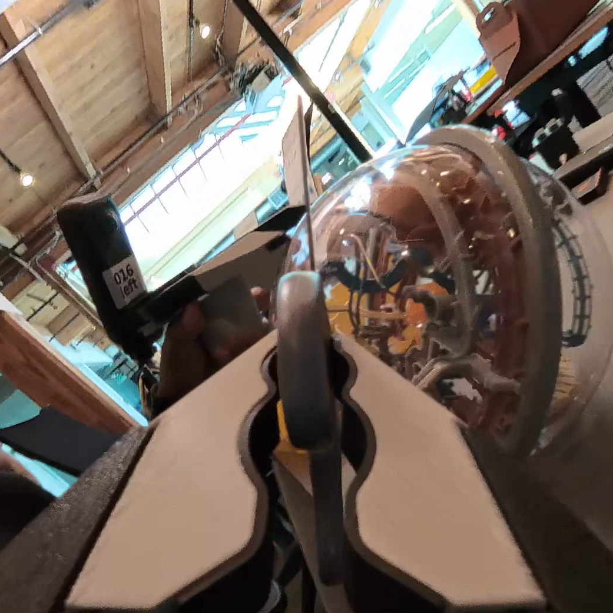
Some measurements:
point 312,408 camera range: 11 centimeters.
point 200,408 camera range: 10 centimeters.
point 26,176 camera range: 507 centimeters.
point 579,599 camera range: 6 centimeters.
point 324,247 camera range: 22 centimeters.
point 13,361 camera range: 179 centimeters.
